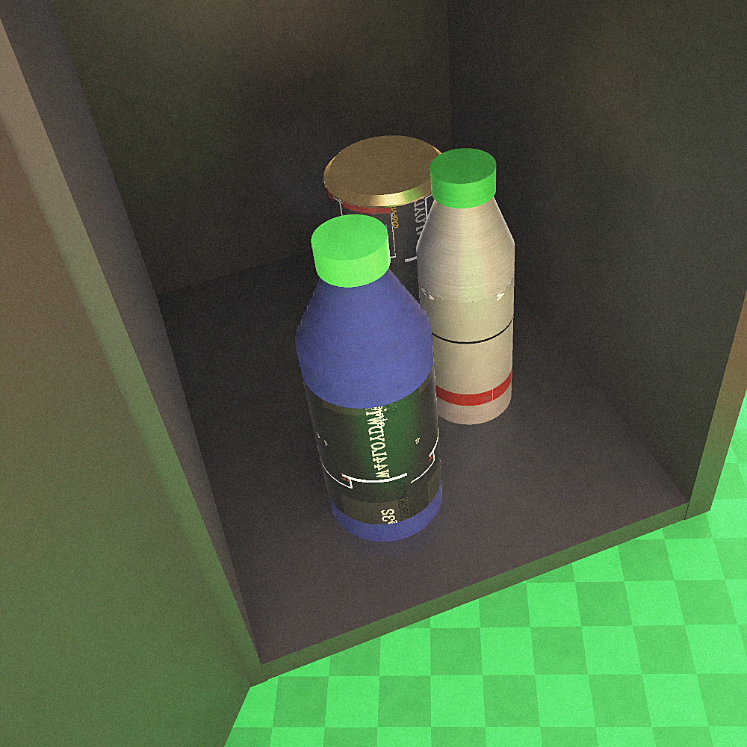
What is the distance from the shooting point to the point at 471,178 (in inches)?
15.05

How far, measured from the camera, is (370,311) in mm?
341

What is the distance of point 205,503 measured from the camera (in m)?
0.364

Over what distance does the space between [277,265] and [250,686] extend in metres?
0.299

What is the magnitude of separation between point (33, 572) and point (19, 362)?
0.060 meters

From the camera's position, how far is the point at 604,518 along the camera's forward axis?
1.402ft

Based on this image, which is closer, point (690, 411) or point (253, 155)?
point (690, 411)

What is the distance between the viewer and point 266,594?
1.364 feet

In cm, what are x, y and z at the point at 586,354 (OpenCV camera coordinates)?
(12.2, -1.1, 49.0)

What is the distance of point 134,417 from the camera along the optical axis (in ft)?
0.878

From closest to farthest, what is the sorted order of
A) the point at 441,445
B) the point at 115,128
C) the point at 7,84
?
the point at 7,84, the point at 441,445, the point at 115,128

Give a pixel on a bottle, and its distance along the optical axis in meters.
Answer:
[467,287], 0.410 meters

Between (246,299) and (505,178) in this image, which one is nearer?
(505,178)

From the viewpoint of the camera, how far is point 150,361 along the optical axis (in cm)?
30.6

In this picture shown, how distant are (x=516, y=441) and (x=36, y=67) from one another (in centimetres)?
31.3

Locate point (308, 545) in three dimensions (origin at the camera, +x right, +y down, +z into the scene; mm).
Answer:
(-33, 87, 433)

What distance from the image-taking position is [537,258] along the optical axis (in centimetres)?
51.5

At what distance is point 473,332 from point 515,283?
142 millimetres
